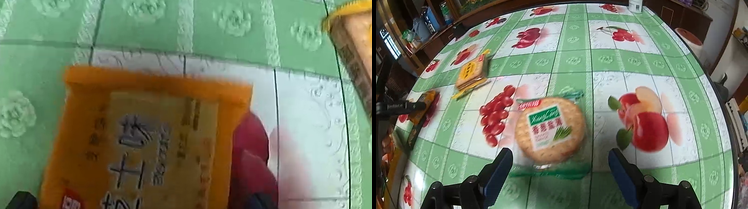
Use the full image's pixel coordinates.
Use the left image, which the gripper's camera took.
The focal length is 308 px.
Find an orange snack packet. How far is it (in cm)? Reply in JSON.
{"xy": [144, 185], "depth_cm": 10.5}
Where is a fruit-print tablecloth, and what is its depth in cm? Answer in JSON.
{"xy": [144, 6], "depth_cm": 15.6}
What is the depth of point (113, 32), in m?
0.150
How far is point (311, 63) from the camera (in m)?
0.151
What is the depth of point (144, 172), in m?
0.107
